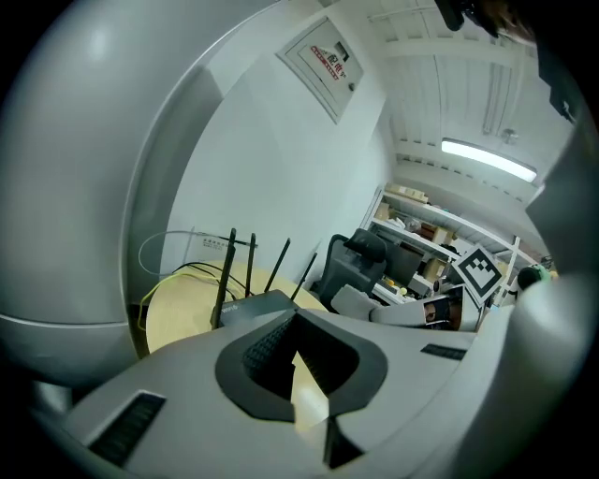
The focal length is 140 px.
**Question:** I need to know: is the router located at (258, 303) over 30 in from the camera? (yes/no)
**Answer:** No.

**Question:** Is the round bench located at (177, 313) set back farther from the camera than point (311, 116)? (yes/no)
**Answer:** No.

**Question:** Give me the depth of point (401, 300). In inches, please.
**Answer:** 44.9 in.

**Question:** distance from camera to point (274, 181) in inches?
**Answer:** 24.5 in.

